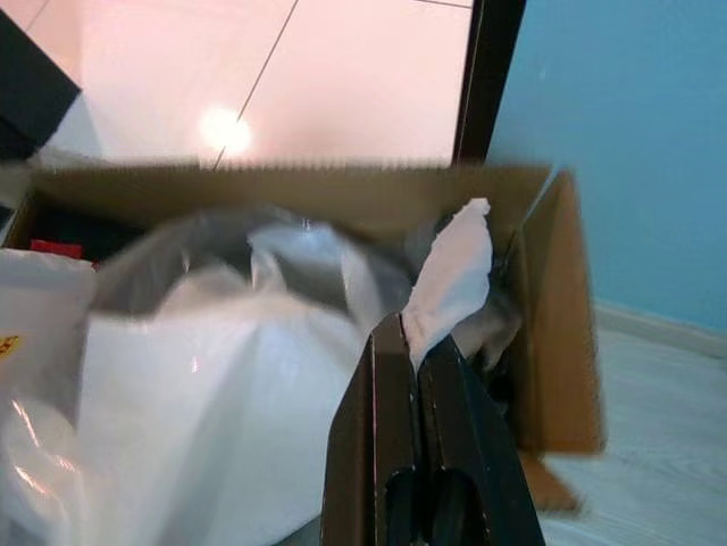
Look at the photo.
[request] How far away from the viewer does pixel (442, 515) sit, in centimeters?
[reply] From the viewpoint of this photo, pixel (442, 515) is 6.6 cm away.
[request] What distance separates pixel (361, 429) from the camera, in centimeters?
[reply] The distance from the camera to pixel (361, 429) is 7.1 cm.
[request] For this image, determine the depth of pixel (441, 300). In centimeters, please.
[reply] Relative to the camera, pixel (441, 300) sits at a depth of 8.7 cm.
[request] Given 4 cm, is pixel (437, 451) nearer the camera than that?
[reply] no
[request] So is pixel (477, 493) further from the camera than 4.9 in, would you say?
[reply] no
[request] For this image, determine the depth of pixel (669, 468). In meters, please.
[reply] Pixel (669, 468) is at a depth of 0.627 m.
